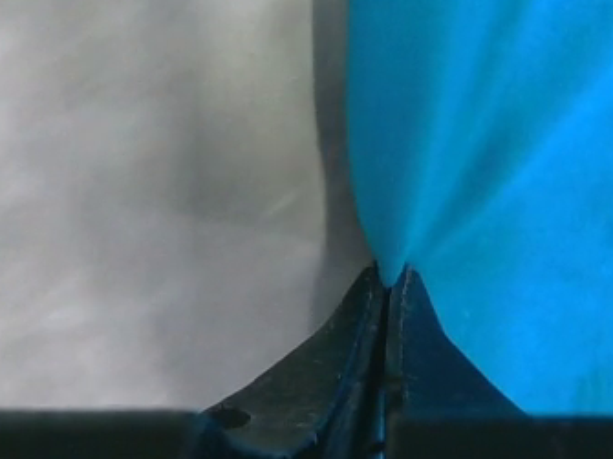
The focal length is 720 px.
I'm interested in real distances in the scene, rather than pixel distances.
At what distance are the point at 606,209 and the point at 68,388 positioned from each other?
4.94 inches

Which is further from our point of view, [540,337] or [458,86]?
[540,337]

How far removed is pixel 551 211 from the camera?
0.521 feet

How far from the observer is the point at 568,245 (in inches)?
6.53

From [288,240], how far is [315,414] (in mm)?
74

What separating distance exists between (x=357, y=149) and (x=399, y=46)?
0.072ft

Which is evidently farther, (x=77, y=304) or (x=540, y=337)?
(x=540, y=337)

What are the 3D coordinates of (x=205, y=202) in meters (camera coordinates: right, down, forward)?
(-0.018, -0.005, 0.139)

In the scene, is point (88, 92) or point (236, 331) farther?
point (236, 331)

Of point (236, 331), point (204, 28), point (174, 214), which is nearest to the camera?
point (204, 28)

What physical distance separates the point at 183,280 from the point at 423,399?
0.258 ft

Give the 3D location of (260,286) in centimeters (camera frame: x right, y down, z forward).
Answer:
(-0.9, 1.2, 15.4)

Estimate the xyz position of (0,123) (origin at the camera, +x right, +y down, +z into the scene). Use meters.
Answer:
(-0.048, -0.017, 0.122)

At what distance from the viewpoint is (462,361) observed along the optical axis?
9.4 centimetres

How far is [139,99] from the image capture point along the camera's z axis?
0.124m

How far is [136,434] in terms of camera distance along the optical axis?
0.035 metres

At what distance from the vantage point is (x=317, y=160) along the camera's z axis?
0.138 meters

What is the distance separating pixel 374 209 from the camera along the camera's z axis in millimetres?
145

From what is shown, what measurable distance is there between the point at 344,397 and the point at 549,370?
0.123 m

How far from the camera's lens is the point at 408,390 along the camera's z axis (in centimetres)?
8.4

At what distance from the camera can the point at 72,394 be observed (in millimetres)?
161

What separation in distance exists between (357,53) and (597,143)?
6.2 cm

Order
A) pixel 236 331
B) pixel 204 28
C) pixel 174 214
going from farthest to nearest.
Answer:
pixel 236 331
pixel 174 214
pixel 204 28
